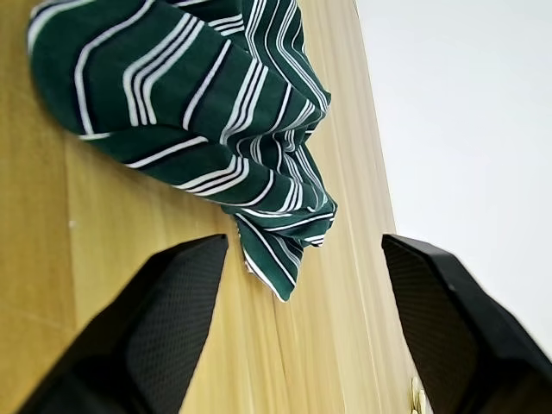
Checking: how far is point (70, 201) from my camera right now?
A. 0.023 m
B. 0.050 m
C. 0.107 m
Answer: C.
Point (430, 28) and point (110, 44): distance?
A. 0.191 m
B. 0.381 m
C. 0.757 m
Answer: C.
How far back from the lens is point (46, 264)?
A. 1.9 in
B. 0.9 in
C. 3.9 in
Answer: C.
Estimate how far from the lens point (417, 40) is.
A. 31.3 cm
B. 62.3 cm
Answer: B.
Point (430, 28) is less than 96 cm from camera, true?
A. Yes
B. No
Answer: A.
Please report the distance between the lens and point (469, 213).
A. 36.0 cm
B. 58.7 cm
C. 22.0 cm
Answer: B.
